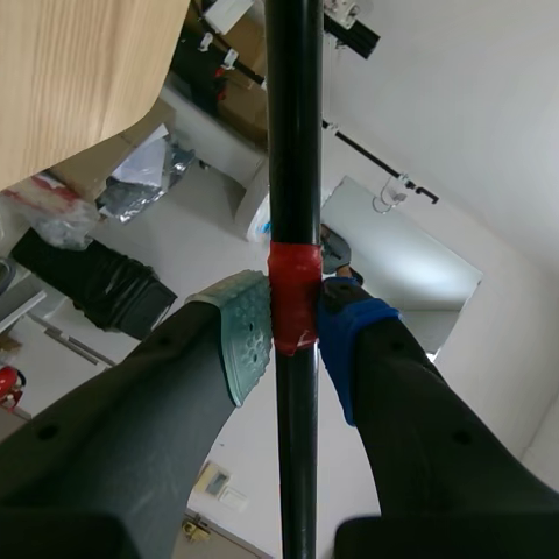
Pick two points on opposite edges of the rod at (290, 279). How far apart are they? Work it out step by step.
Physical size ~ 1.3 cm
Edges: (269, 279), (319, 279)
Size in the image = 319 - 269 = 50 px
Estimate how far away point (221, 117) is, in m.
2.118
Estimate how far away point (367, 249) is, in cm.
238.4
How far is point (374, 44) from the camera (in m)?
1.477
